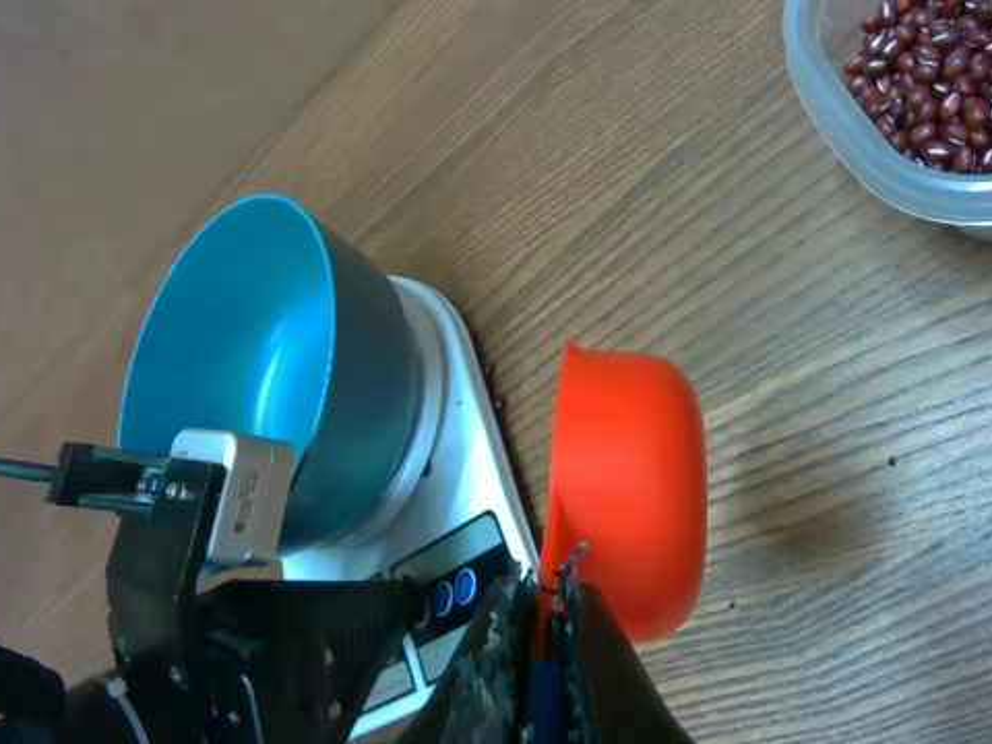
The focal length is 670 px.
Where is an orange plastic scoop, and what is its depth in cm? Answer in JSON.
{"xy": [631, 443], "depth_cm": 12.1}
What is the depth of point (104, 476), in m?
0.21
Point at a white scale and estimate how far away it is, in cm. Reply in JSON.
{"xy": [447, 523], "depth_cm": 30.0}
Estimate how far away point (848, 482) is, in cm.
23.2
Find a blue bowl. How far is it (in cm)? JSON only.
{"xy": [275, 348], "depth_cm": 36.5}
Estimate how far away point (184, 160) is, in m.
0.53
